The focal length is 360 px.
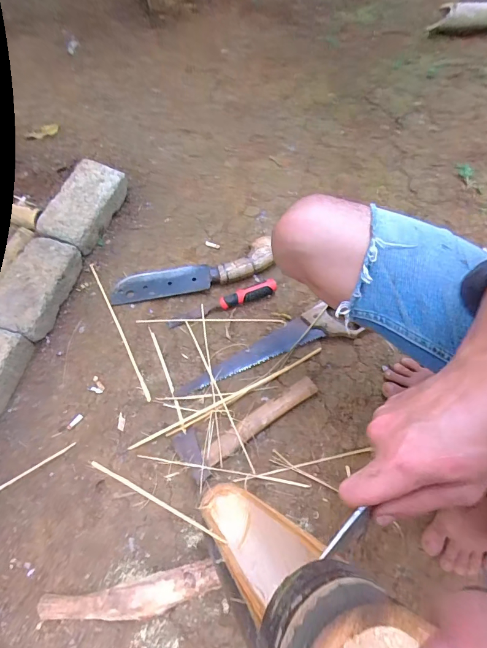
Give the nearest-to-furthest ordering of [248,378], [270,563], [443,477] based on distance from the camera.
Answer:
[443,477]
[270,563]
[248,378]

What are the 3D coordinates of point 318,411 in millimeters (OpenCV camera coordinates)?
(137, 161, 669)

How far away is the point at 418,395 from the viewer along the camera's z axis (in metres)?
0.259

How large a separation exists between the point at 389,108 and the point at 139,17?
101.0 centimetres

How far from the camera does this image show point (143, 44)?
1185 mm

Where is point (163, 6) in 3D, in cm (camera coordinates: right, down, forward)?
(-27.9, -110.7, 126.4)

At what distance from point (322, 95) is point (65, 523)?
120.9 cm

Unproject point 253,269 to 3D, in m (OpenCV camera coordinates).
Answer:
(0.021, -0.115, 0.771)

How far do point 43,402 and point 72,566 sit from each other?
0.934 feet

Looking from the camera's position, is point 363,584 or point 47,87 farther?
point 47,87

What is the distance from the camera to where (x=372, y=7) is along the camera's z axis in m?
1.344

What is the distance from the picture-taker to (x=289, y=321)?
0.733 m

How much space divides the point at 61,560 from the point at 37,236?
24.48 inches

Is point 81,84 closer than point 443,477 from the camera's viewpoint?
No

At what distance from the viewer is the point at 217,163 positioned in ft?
3.162

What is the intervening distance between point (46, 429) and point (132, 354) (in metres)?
0.203

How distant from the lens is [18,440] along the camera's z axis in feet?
2.175

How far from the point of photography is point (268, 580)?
0.359 m

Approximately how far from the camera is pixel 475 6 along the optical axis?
1.166 metres

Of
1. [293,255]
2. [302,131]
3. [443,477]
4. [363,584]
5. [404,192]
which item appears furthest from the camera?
[302,131]

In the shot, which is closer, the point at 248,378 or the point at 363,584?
the point at 363,584

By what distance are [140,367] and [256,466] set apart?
289 millimetres

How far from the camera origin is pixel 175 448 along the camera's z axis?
2.118 feet
